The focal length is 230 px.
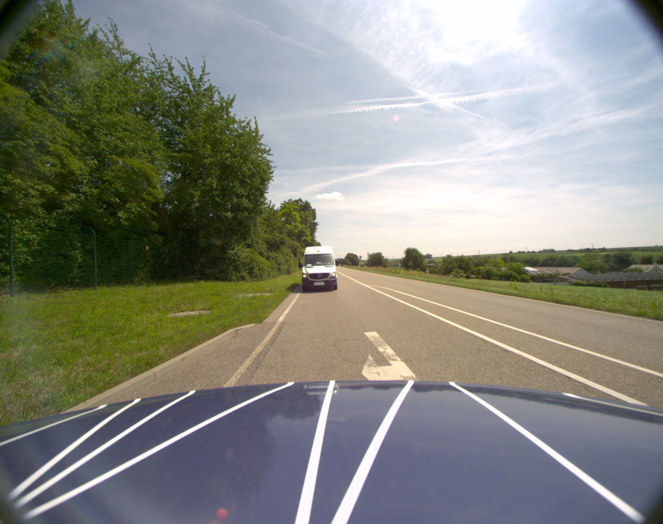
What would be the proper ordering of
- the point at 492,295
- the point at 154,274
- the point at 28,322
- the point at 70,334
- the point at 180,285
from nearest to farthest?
the point at 70,334, the point at 28,322, the point at 492,295, the point at 180,285, the point at 154,274

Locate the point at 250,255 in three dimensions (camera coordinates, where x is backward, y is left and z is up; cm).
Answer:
(-1703, 602, 65)

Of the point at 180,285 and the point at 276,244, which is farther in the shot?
the point at 276,244

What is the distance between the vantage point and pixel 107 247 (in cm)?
1136

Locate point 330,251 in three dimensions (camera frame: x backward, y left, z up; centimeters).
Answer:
(-1393, 14, 76)

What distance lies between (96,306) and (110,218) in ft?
19.2

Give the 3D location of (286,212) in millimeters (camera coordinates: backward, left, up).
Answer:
(-54375, 10822, 12204)

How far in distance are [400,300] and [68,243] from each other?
13990 mm

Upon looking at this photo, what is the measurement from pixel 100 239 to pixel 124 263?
175 cm

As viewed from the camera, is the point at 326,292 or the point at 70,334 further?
the point at 326,292

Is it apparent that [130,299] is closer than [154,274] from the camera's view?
Yes

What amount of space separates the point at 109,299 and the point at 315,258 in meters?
9.02

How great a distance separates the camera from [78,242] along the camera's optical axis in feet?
33.5

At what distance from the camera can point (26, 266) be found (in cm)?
824

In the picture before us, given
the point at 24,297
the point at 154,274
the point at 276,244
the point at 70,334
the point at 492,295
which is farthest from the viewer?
the point at 276,244

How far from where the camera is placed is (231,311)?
328 inches

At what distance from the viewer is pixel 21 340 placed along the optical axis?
4286mm

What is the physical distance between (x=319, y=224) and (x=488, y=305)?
65572mm

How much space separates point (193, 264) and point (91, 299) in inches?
457

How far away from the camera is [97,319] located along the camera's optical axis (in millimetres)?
6485

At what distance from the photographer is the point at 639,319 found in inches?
244

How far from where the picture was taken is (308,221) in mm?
57082

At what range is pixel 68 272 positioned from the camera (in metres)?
9.74
